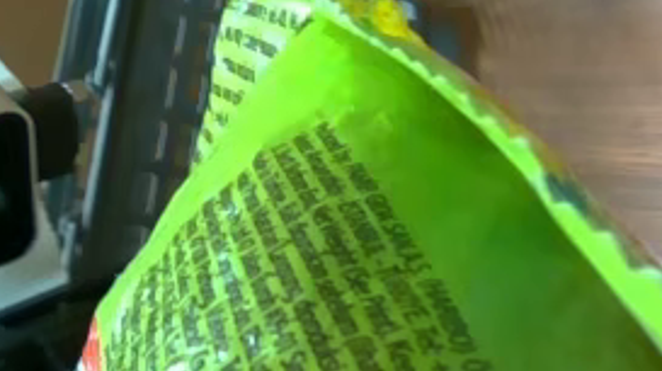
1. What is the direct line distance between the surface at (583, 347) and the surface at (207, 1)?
Roughly 47.7 cm
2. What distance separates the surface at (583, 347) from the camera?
Roughly 7.7 cm
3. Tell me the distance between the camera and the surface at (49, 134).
Roughly 16.6 cm
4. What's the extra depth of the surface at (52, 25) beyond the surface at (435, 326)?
Roughly 77.5 cm
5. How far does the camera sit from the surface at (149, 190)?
Roughly 50.6 cm
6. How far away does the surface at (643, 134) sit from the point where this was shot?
Roughly 47.7 cm
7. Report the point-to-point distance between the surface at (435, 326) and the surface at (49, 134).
Roughly 11.6 cm
